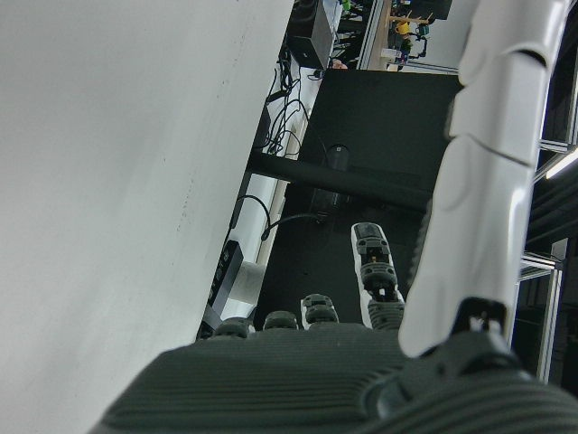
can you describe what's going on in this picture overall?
a black and white robot hand reaches in from the bottom and right, with its fingers pointing up past a big plain pale surface on the left. behind it there's a large dark panel, some black cables and boxes, and metal framing along the right side. it looks like a cluttered indoor workspace seen at a tilted angle.
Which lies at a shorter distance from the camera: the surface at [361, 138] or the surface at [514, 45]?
The nearer one is the surface at [514, 45].
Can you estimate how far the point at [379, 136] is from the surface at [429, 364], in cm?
They're about 67.3 centimeters apart.
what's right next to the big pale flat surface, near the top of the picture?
a black box and tangled cables
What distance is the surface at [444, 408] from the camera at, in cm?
About 7.6 centimeters.
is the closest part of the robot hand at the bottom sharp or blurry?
it's blurry
